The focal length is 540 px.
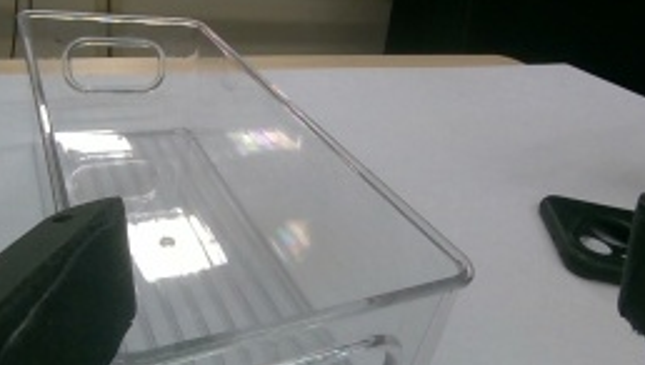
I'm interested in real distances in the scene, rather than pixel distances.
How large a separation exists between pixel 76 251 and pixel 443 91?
50.1 cm

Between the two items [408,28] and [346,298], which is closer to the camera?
[346,298]

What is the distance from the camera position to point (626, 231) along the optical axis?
0.32 metres

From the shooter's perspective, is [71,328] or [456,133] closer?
[71,328]

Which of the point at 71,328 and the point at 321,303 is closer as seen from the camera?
the point at 71,328

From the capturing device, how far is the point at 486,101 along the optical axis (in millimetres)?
531

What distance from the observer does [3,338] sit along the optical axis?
5.8 cm

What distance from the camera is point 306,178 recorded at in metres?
0.22

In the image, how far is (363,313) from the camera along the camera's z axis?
13.2 centimetres

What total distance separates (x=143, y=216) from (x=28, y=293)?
0.22 m

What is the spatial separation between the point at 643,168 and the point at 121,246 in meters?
0.47

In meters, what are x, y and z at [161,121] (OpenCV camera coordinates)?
(-0.104, -0.039, 0.350)

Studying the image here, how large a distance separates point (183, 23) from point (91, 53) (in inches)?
2.40

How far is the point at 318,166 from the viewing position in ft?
0.70

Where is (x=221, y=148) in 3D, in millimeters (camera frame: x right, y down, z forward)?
(-58, -19, 310)

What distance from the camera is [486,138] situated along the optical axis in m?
0.45

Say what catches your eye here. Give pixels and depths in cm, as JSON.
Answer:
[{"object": "case", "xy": [583, 238], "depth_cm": 32.5}, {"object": "bin", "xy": [231, 248], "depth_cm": 26.2}]

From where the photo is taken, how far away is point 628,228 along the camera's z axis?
324 mm
